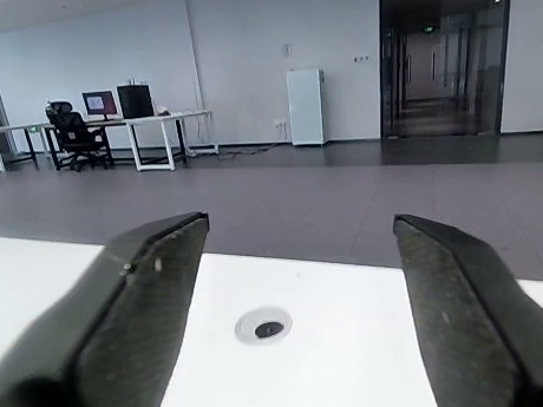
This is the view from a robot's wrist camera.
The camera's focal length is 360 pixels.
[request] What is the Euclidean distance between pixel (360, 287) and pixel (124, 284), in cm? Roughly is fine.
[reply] around 37 cm
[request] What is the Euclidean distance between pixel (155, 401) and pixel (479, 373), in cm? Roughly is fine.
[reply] around 6 cm
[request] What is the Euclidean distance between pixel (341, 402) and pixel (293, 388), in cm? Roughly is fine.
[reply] around 4 cm
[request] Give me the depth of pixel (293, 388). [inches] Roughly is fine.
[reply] around 11 in
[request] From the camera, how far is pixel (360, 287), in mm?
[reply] around 409 mm
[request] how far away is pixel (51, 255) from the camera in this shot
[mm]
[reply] around 621 mm
